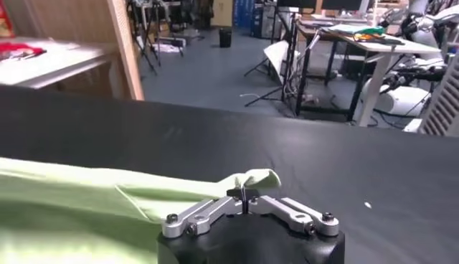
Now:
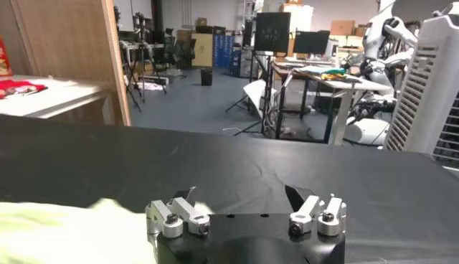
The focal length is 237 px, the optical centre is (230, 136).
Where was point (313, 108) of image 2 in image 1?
[339, 73]
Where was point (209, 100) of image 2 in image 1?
[228, 64]
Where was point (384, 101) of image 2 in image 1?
[431, 67]
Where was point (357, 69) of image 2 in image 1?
[397, 27]
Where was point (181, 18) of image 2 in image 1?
out of view
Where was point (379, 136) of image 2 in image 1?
[416, 107]
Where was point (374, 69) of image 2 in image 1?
[418, 28]
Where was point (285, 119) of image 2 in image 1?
[308, 85]
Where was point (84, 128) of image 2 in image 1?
[73, 101]
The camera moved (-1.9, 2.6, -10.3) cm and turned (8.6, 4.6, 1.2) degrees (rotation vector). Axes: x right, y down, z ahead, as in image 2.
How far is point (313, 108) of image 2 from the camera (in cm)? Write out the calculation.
Match in image 1: (339, 73)
Lens distortion: small
Corrected for the turn = (339, 73) rotated by (-8.6, -4.6, -1.2) degrees = (313, 109)
Shift in y = 109 - 108 = 1 px, too small to triangulate
Estimated depth: about 378.0 cm
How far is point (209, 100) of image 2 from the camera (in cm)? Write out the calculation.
Match in image 1: (228, 64)
Lens distortion: small
Corrected for the turn = (228, 64) rotated by (-8.6, -4.6, -1.2) degrees = (208, 101)
Shift in x = 208 - 209 = -1 px, too small to triangulate
Estimated depth: about 407.1 cm
